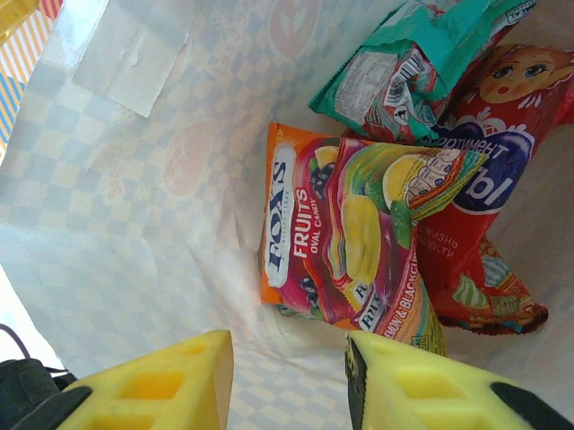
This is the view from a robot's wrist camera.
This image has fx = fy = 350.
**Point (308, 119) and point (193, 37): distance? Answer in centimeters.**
roughly 14.2 cm

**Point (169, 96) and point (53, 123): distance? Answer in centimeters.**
roughly 6.0 cm

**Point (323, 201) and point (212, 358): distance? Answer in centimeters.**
roughly 14.5 cm

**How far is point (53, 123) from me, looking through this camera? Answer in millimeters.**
It's roughly 153 mm from the lens.

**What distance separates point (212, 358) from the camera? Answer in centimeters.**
Maybe 7.2 cm.

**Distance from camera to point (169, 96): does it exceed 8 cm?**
Yep

